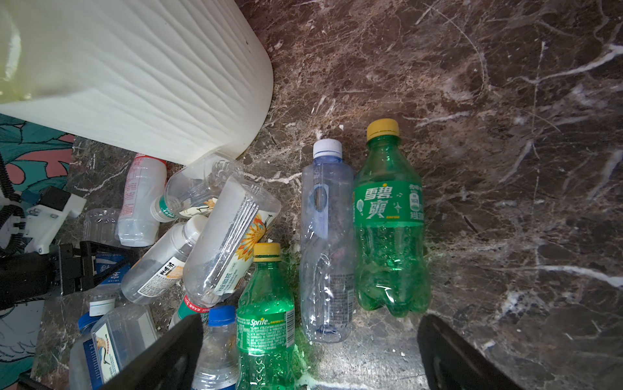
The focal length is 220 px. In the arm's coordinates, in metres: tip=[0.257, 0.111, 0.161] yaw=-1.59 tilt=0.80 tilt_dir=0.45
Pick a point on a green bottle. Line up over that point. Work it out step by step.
Green bottle: pixel (392, 280)
Going straight down, the gripper lands at: (360, 292)
Error right in the image ≈ 0.027 m
Error up in the image ≈ 0.010 m
Image right, in the arm's axes = (cos(yaw), sin(yaw)) = (cos(-1.59), sin(-1.59)) = (-0.019, -1.000)
Image up, in the arm's axes = (-sin(yaw), cos(yaw)) = (1.000, -0.019)
Move = error right × image right + error up × image up = 0.027 × (-0.019, -1.000) + 0.010 × (1.000, -0.019) = (0.009, -0.027) m
Target = tip + move = (0.257, 0.111) + (0.009, -0.027) = (0.266, 0.084) m
Distance to move = √(0.009² + (-0.027)²) = 0.028 m
Lined up before moving (within 0.02 m)? 0.028 ≥ 0.02, so no
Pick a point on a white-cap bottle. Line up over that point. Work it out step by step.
White-cap bottle: pixel (154, 274)
Going straight down, the gripper lands at: (360, 292)
Error right in the image ≈ -0.272 m
Error up in the image ≈ 0.003 m
Image right, in the arm's axes = (cos(yaw), sin(yaw)) = (cos(-1.59), sin(-1.59)) = (-0.019, -1.000)
Image up, in the arm's axes = (-sin(yaw), cos(yaw)) = (1.000, -0.019)
Move = error right × image right + error up × image up = -0.272 × (-0.019, -1.000) + 0.003 × (1.000, -0.019) = (0.008, 0.272) m
Target = tip + move = (0.257, 0.111) + (0.008, 0.272) = (0.265, 0.383) m
Distance to move = √(0.008² + 0.272²) = 0.272 m
Lined up before moving (within 0.02 m)? 0.272 ≥ 0.02, so no
